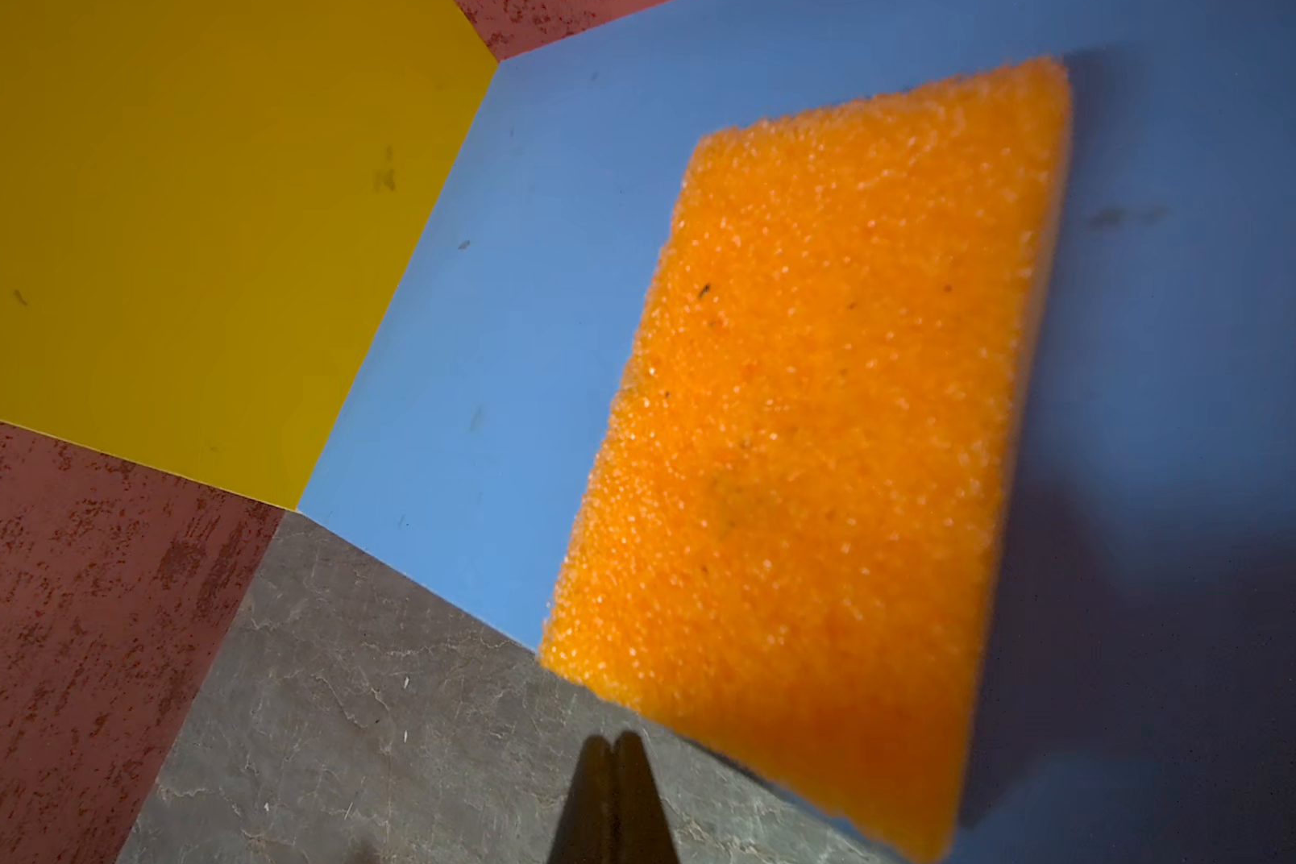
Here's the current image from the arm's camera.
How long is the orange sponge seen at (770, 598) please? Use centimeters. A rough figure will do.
approximately 11 centimeters
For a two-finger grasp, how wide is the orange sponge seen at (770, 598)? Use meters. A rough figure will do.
approximately 0.07 meters
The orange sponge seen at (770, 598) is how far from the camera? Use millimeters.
approximately 84 millimeters
